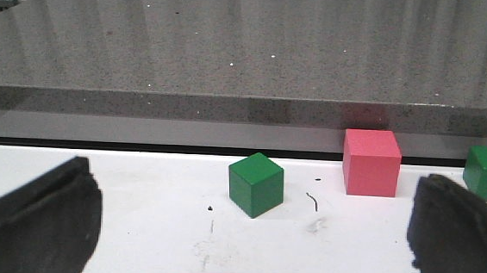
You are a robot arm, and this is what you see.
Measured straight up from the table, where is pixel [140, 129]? 3 cm.
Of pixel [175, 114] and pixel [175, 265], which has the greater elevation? Pixel [175, 114].
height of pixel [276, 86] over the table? 9 cm.
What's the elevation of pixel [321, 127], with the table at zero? 5 cm.
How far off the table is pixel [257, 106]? 8 cm.
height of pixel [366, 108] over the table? 8 cm.
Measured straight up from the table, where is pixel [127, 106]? 7 cm.
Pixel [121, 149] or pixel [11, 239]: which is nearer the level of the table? Pixel [121, 149].
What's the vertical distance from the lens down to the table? 35 cm.
